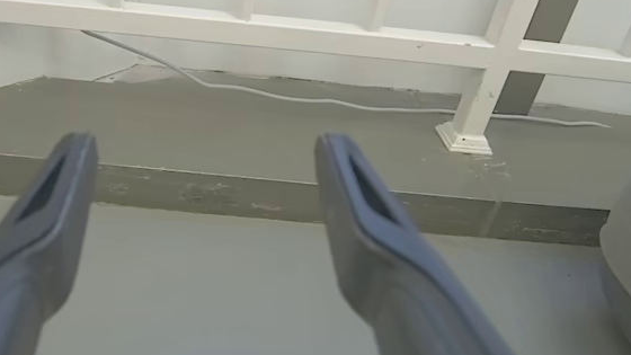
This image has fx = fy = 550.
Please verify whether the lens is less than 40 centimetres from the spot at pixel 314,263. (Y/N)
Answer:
N
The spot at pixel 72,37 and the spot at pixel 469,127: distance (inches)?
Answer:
~27.6 inches
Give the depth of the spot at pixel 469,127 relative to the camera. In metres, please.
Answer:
~0.985 metres
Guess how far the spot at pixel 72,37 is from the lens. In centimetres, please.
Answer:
~90.3 centimetres
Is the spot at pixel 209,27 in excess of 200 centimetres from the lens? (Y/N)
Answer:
N
